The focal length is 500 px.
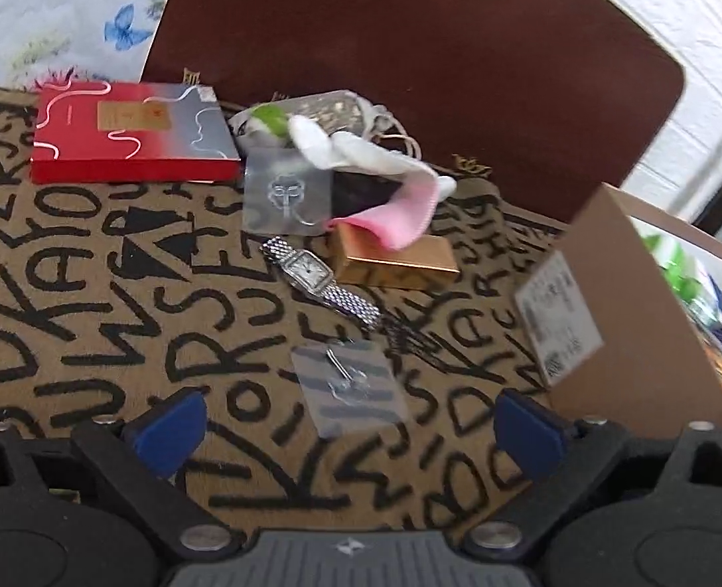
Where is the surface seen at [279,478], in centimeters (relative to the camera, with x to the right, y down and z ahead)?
(-3.6, 8.3, 20.9)

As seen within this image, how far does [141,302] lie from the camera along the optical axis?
0.238 meters

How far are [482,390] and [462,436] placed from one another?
0.040 meters

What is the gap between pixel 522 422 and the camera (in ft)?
0.397

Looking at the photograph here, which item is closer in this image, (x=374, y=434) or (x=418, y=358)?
(x=374, y=434)

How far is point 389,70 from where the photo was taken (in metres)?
0.375

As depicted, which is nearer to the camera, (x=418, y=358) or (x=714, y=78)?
(x=418, y=358)

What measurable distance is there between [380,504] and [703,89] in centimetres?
61.9

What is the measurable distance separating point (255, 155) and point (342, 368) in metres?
0.147

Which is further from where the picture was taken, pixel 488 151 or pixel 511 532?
pixel 488 151

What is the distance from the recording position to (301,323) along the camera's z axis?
0.909 ft

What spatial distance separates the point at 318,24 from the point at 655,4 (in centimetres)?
36.6

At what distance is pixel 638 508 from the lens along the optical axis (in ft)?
0.200

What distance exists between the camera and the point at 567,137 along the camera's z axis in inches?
17.76

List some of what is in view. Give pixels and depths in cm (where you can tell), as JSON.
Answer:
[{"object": "silver watch", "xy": [320, 281], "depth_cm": 29.5}, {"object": "white-pink sock", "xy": [407, 215], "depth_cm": 30.2}, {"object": "clear packet", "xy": [350, 381]}, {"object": "gold box", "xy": [396, 263], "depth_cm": 30.5}, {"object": "red box", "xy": [131, 132], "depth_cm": 28.2}, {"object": "open cardboard box", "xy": [621, 329], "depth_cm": 26.9}]

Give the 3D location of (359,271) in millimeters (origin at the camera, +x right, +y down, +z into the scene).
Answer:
(-1, -14, 303)

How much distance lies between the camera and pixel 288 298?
285 millimetres

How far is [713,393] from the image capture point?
20.3 cm
